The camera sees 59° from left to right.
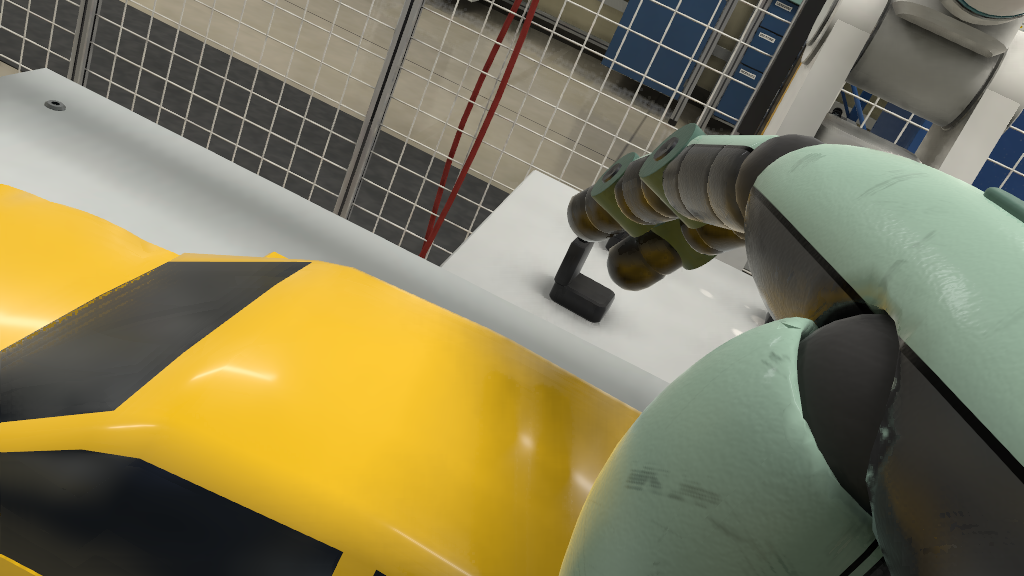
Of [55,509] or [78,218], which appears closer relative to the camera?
[55,509]

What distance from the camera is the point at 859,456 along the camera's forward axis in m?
0.073

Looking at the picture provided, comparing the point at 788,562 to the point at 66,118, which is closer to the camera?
the point at 788,562

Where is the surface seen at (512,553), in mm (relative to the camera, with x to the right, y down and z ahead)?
(0, 38, 130)

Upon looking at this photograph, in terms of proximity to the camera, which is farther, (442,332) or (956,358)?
(442,332)

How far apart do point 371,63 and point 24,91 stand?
329.1cm

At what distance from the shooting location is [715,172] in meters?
0.131

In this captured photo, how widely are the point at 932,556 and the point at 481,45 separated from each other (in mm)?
4602

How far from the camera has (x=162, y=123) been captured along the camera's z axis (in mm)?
2370

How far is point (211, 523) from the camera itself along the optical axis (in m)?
0.124

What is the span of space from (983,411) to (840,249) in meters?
0.027

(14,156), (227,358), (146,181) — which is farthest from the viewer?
(146,181)

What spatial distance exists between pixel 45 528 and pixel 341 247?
0.766 ft

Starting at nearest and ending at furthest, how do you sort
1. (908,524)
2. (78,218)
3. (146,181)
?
(908,524)
(78,218)
(146,181)

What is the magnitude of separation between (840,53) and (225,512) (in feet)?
2.496

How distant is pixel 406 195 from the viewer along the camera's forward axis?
2.587 meters

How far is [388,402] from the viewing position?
0.479 ft

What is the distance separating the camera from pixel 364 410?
142 millimetres

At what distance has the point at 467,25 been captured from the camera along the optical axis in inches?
187.07

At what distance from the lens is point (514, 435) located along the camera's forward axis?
15.2 centimetres

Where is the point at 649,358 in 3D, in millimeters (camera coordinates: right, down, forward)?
(69, 35, 457)

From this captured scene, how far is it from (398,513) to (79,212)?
0.133m

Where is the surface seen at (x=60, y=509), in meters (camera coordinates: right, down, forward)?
(-0.063, 0.031, 0.126)
